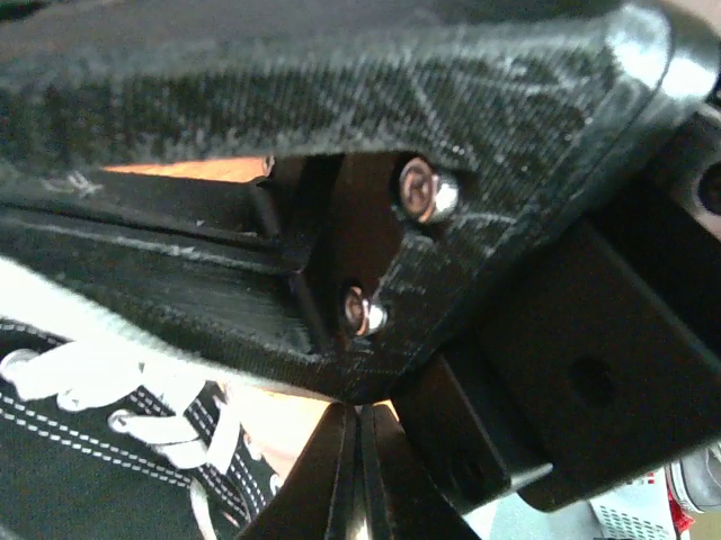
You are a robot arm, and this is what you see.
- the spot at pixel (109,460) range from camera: 14 cm
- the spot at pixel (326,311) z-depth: 7 cm
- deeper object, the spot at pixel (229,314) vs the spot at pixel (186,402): the spot at pixel (186,402)
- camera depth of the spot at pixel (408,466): 7 cm
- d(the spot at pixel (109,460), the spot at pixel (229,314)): 11 cm
